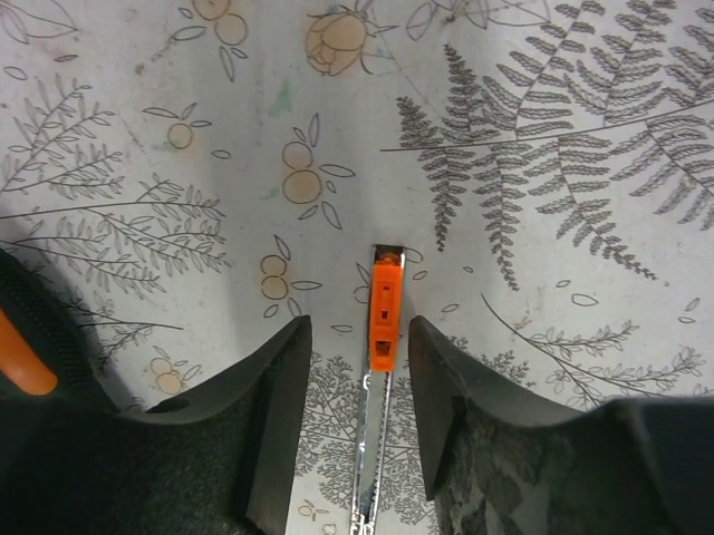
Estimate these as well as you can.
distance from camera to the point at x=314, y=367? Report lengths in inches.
The camera is 6.3 in from the point at x=314, y=367.
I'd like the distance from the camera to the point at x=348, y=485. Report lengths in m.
It's 0.174 m away.
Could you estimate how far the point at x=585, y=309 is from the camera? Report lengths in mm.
Roughly 144 mm from the viewpoint.
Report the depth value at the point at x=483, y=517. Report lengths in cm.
Its depth is about 6.5 cm.
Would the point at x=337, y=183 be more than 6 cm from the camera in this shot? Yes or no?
Yes.
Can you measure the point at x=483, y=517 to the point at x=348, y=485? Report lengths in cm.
It comes to 12.2 cm.
